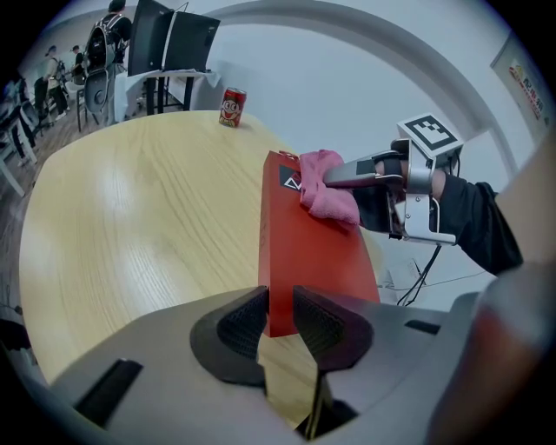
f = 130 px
I'd like the distance from the camera to pixel (366, 292).
A. 7cm B. 2cm C. 4cm D. 13cm
D
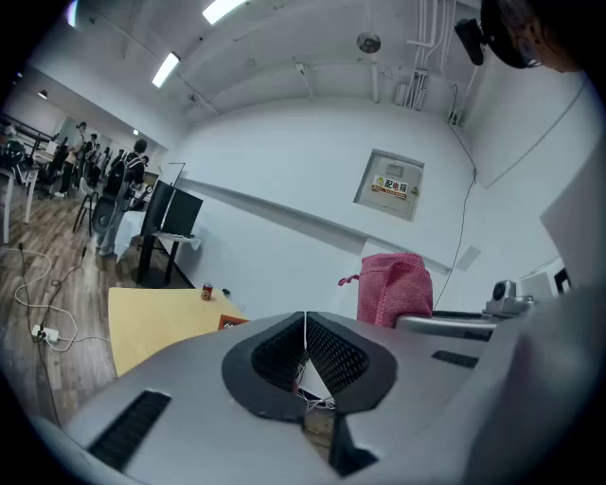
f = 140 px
I'd like the distance from the camera to pixel (286, 327).
A. 74cm B. 8cm C. 36cm D. 17cm
B
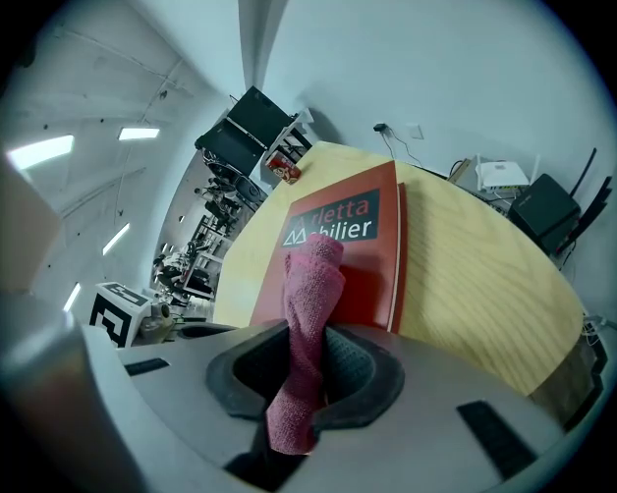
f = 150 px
I'd like the distance from the camera to pixel (430, 176).
A. 7cm B. 12cm
B
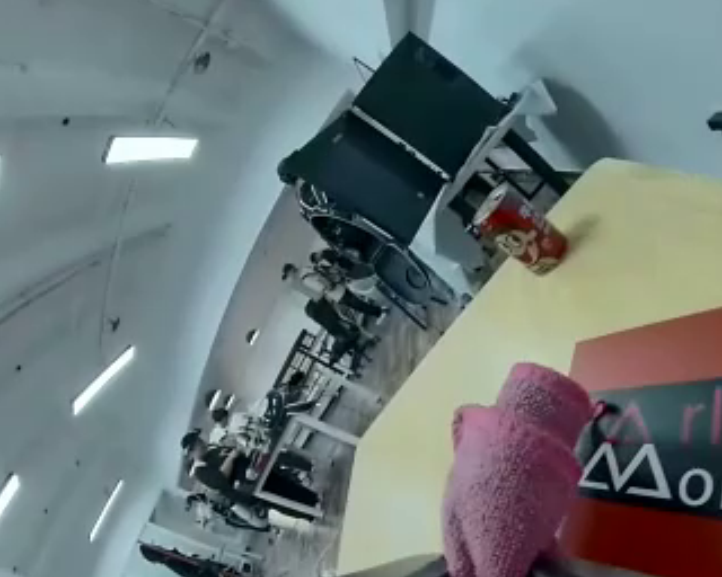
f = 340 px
I'd like the distance from the camera to pixel (195, 345).
A. 1625cm B. 953cm C. 560cm D. 328cm
C
